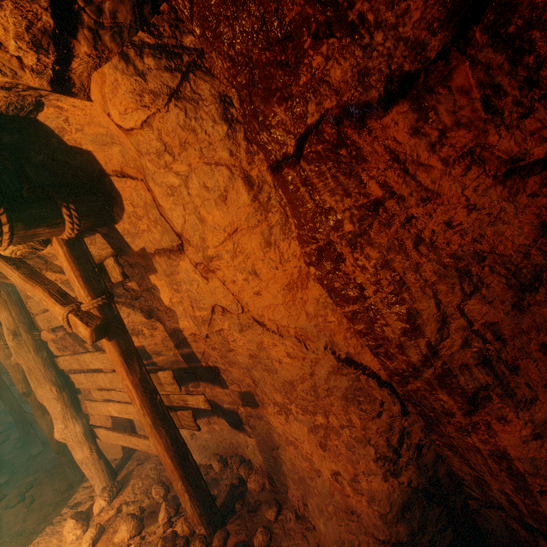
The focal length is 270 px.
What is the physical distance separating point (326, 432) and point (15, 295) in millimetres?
4770

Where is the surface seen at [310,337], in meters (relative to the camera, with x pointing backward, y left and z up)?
(-2.13, -0.29, -0.50)

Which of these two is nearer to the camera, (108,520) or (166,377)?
(166,377)

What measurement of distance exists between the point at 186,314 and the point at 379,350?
2.07 m

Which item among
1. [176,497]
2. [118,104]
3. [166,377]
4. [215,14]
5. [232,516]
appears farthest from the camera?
[176,497]

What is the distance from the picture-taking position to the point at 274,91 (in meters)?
1.56

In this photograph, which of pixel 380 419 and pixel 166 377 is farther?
pixel 166 377

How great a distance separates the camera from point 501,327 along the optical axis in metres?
1.42

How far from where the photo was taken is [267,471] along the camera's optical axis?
342 centimetres

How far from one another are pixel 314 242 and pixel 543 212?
111cm

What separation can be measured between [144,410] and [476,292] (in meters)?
3.03

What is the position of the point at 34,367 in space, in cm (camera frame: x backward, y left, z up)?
(-413, 361, -143)

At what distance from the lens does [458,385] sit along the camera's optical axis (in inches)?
60.9

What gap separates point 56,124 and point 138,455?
5.21 m

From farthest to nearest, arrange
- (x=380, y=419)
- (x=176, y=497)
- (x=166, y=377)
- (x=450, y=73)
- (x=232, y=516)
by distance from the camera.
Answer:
(x=176, y=497) > (x=232, y=516) > (x=166, y=377) > (x=380, y=419) > (x=450, y=73)

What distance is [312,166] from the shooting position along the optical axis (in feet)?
5.26

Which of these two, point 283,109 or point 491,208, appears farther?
point 283,109

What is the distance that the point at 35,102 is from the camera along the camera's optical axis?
199 cm

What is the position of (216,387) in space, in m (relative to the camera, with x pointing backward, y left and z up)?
(-3.56, 0.74, -1.49)

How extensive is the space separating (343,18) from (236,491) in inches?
189

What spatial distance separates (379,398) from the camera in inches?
76.5

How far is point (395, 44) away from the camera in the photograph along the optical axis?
1178 millimetres

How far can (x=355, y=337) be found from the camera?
189 cm
